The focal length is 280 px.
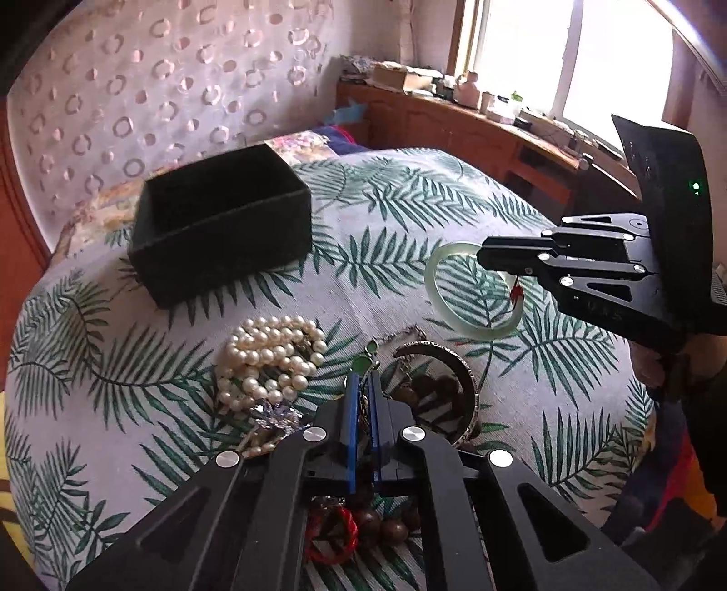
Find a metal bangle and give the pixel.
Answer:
(454, 387)

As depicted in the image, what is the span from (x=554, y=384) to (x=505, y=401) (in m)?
0.048

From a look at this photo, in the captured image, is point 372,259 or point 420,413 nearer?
point 420,413

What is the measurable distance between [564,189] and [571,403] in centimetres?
115.4

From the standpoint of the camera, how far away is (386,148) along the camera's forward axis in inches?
63.50

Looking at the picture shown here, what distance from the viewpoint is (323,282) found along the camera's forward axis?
19.6 centimetres

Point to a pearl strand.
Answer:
[268,355]

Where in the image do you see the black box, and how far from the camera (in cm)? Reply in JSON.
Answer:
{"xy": [218, 227], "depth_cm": 14.8}

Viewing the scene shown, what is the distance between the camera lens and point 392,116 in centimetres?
143.1

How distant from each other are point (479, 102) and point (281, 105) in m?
1.335

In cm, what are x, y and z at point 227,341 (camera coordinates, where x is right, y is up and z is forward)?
(-8.3, -1.9, 15.6)

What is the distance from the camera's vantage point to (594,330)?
193 mm

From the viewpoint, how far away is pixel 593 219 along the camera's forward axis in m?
0.149

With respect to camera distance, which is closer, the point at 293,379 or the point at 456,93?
the point at 293,379

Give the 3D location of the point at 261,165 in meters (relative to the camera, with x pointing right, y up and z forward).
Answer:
(-0.097, 0.138, 0.231)

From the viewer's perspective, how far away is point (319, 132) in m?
1.237

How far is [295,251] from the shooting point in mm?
199

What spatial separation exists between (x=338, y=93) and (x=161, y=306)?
2.261 metres

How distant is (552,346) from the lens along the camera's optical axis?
0.585 feet

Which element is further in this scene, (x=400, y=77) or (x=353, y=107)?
(x=353, y=107)
